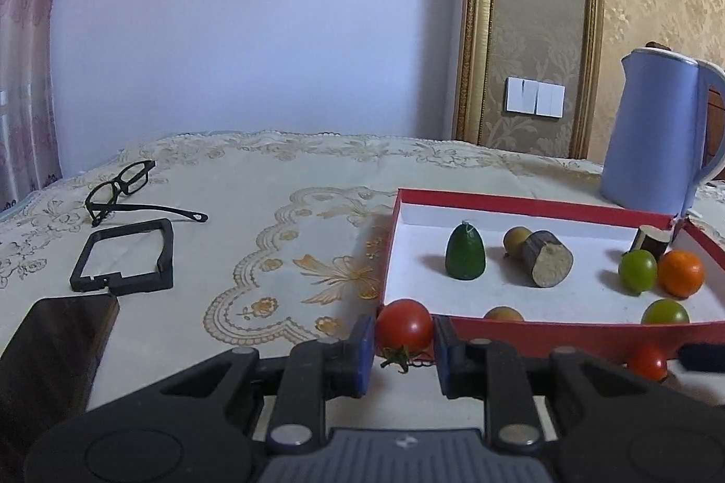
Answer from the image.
How wide does the dark green fruit @ column 464, row 250 measure? I need it in cm.
Answer: I'd estimate 2.8 centimetres.
length the dark green fruit @ column 464, row 250 please
I need it in cm.
Answer: About 4.3 centimetres, I think.
Between the blue kettle and the red box, which is further from where the shot was taken?
Answer: It would be the blue kettle.
